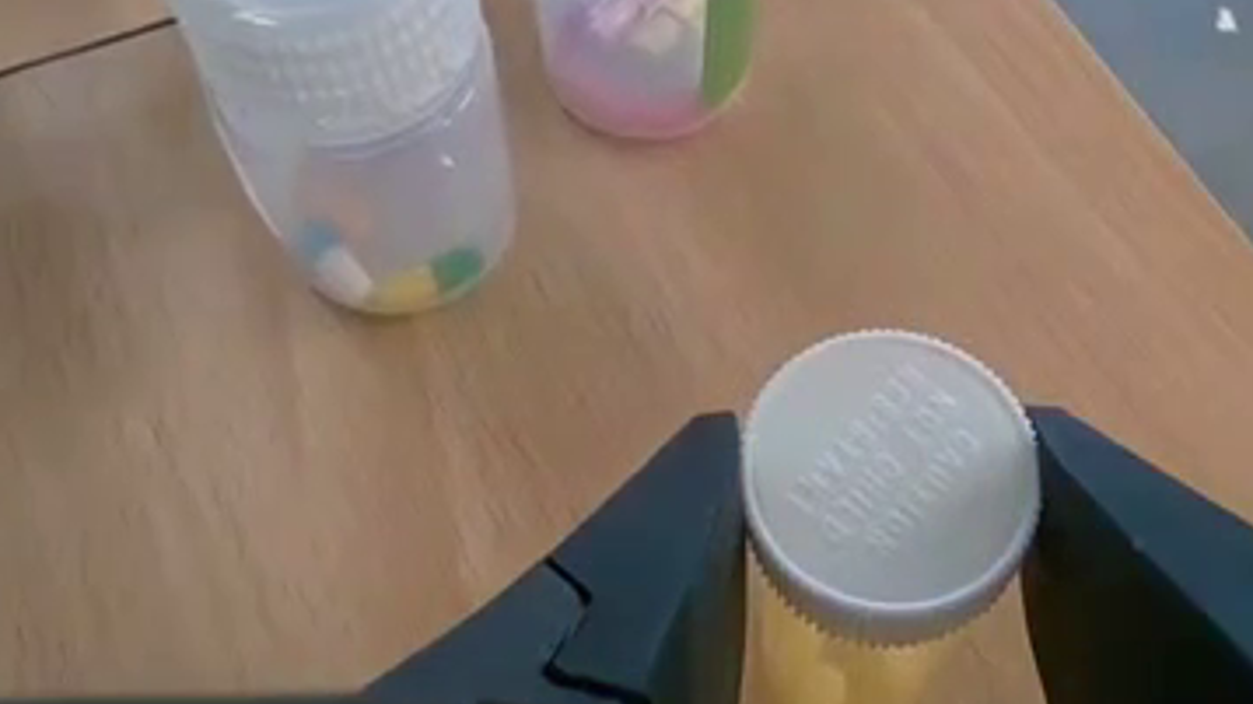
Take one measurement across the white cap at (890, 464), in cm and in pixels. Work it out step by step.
Physical size ≈ 2.6 cm
Edges: (890, 334), (890, 642)
Size in the image = 642 − 334 = 308 px
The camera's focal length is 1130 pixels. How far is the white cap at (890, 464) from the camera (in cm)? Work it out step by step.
Depth = focal length × physical size / size in the image = 1130 × 2.6 / 308 = 9.5 cm
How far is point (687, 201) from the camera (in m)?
0.179
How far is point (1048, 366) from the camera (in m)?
0.171
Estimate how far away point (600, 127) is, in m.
0.182
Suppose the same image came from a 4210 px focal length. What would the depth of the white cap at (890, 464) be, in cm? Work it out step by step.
Depth = focal length × physical size / size in the image = 4210 × 2.6 / 308 = 35.5 cm
